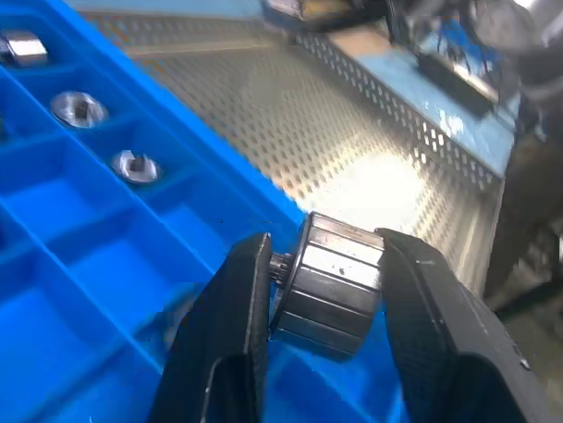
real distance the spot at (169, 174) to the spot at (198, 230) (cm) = 4.2
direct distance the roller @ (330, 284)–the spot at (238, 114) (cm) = 32.1
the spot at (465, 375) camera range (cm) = 5.9
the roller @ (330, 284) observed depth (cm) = 8.7
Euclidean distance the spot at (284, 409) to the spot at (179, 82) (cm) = 31.7
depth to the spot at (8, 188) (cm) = 18.3
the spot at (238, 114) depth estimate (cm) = 37.9
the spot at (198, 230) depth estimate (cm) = 22.5
